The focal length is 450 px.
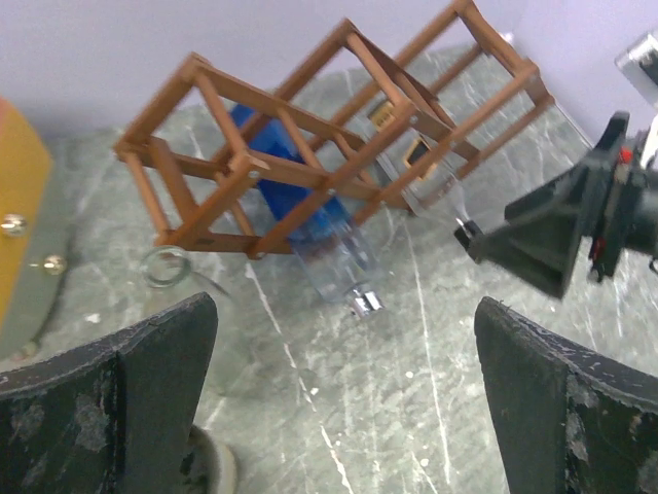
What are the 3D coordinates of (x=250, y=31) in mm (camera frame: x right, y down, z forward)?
(-106, -295, 616)

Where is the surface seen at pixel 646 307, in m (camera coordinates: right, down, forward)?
(0.446, 0.085, 0.586)

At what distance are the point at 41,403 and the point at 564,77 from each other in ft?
3.033

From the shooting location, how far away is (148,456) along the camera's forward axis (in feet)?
0.345

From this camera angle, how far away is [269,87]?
2.331 ft

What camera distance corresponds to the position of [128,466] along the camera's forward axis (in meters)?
0.097

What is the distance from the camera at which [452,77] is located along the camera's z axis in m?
0.591

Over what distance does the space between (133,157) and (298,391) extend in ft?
0.964

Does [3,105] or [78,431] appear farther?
[3,105]

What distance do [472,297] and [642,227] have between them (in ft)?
1.040

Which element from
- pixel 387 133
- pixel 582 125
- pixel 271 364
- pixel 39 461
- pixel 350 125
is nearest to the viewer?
pixel 39 461

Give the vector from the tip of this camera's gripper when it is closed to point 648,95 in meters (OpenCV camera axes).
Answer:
(0.181, -0.107, 0.094)

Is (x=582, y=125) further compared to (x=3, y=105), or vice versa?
(x=582, y=125)

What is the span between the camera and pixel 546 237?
0.953ft

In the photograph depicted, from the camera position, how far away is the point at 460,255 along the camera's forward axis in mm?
597

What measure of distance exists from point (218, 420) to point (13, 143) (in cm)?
33.1

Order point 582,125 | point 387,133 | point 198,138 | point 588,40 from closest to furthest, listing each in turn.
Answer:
1. point 387,133
2. point 198,138
3. point 588,40
4. point 582,125

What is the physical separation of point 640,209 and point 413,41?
13.40 inches

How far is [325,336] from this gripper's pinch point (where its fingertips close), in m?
0.389

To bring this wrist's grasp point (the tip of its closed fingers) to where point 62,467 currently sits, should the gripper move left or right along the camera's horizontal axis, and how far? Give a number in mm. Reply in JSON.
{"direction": "left", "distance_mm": 50}

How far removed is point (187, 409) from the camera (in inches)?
5.03

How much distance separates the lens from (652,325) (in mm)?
573

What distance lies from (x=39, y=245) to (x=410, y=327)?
411 mm

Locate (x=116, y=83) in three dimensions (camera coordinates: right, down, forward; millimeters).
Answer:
(-275, -212, 598)

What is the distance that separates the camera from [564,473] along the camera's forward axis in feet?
0.258

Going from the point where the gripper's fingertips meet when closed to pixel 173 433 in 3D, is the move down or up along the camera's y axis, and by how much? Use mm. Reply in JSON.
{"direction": "down", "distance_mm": 30}
